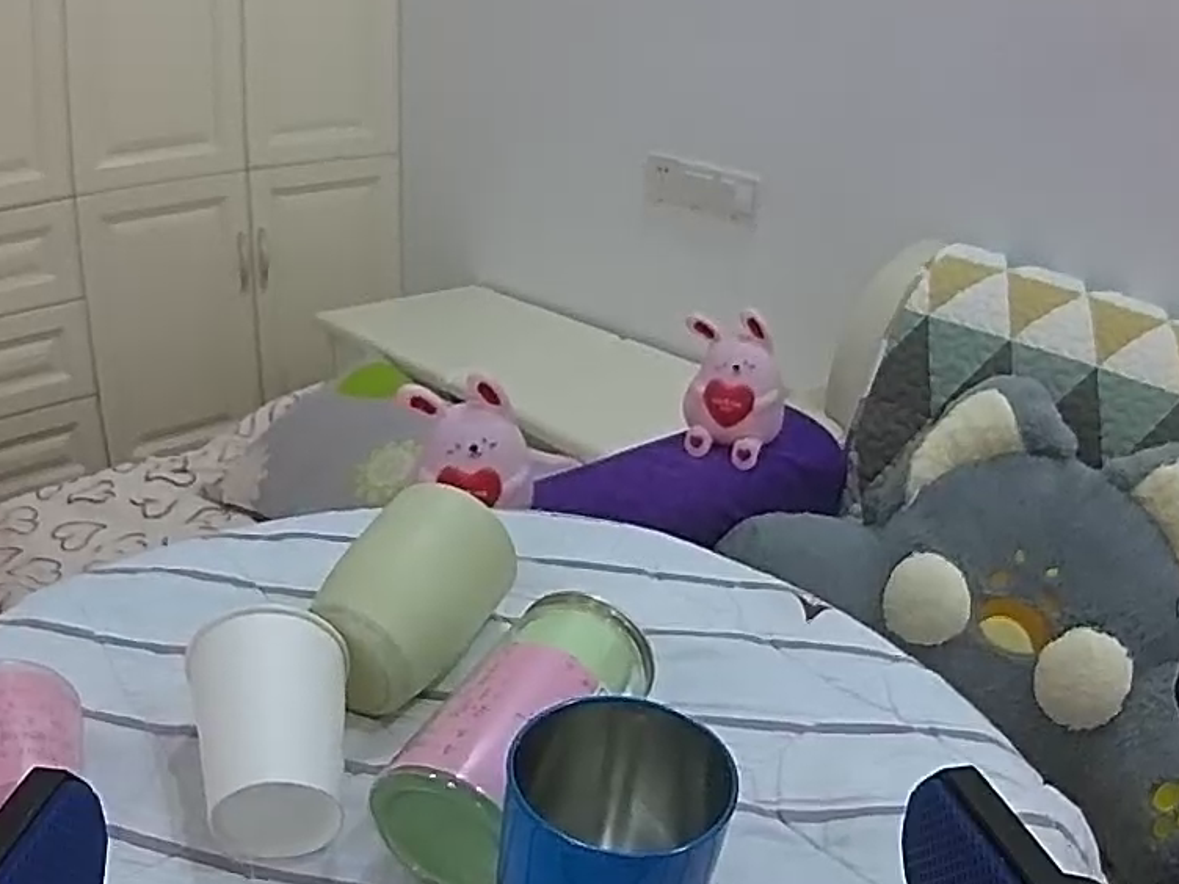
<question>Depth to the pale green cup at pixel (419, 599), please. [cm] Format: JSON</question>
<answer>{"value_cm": 43.9}</answer>
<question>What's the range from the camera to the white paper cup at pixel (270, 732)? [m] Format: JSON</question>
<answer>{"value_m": 0.356}</answer>
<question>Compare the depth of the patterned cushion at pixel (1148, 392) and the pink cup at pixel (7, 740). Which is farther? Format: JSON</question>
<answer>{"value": "patterned cushion"}</answer>
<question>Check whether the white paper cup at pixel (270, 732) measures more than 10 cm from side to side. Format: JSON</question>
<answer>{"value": false}</answer>
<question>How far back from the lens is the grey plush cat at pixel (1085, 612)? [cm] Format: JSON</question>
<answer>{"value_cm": 76.0}</answer>
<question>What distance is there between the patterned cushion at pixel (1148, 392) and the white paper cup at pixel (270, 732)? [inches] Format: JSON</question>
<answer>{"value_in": 36.7}</answer>
